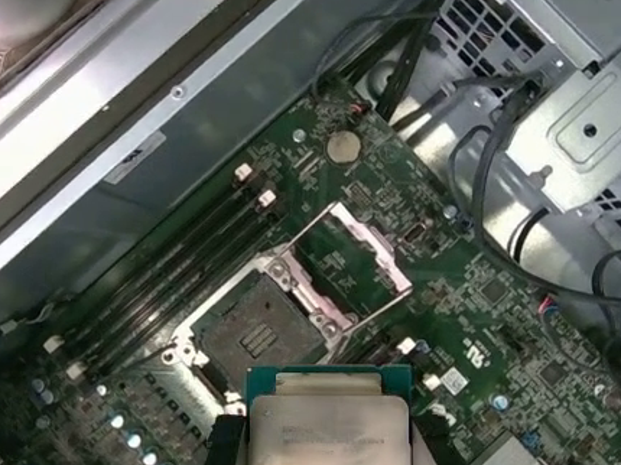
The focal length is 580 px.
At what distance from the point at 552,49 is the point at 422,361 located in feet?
0.580

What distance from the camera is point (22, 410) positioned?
0.335m

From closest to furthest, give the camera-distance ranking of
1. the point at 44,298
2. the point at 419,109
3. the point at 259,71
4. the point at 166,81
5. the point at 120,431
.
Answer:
the point at 166,81 < the point at 259,71 < the point at 44,298 < the point at 120,431 < the point at 419,109

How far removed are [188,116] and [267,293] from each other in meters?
0.134

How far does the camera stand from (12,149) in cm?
36.8

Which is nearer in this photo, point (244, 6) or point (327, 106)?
point (244, 6)

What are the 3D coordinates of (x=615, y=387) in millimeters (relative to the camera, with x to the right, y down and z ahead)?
(178, 90, 338)

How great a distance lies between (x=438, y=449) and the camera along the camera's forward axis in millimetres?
135

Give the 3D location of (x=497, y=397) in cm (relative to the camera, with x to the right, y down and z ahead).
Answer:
(10.7, 9.5, 33.3)

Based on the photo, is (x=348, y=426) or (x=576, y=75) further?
(x=576, y=75)

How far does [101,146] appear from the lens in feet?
0.637

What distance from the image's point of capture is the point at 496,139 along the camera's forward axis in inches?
10.82

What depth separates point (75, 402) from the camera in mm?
335

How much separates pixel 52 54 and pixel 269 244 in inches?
7.65

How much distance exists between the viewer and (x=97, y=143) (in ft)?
0.638

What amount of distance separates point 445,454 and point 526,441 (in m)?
0.234

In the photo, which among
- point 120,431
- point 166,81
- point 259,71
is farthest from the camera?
point 120,431

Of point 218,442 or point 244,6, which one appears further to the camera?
point 244,6

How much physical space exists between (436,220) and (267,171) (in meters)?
0.105

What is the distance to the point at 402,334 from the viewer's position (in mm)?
322

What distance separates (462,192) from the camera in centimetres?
35.3

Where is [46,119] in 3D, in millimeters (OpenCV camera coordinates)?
(-173, -74, 369)
